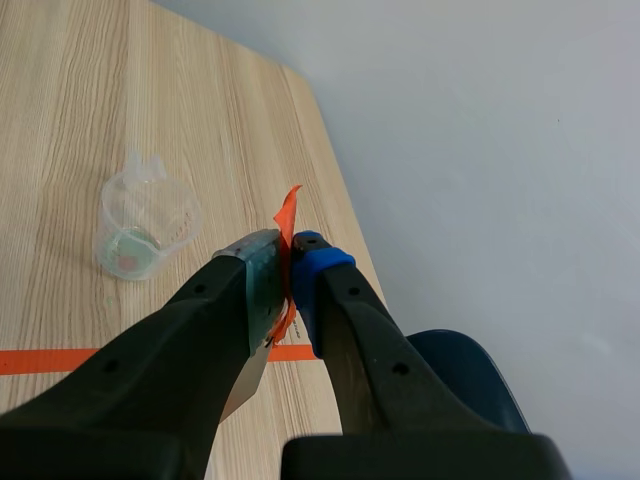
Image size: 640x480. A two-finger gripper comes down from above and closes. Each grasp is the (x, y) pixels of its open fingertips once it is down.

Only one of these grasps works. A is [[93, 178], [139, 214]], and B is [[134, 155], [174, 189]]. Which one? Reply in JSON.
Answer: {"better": "A", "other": "slips"}

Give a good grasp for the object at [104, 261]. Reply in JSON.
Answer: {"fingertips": [[99, 175], [140, 214]]}

